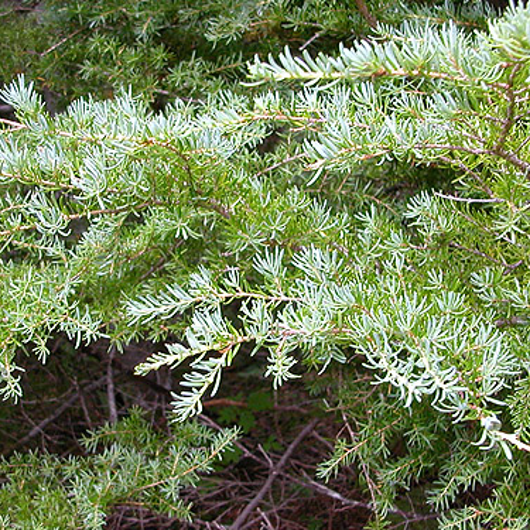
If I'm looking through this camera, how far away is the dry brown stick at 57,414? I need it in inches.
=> about 33.8 in
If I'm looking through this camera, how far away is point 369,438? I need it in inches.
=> about 23.9 in
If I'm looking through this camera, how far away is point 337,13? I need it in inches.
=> about 24.8 in
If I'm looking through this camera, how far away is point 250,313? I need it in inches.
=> about 19.3 in
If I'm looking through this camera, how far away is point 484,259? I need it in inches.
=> about 21.3 in
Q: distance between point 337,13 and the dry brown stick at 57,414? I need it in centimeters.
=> about 44.1 cm
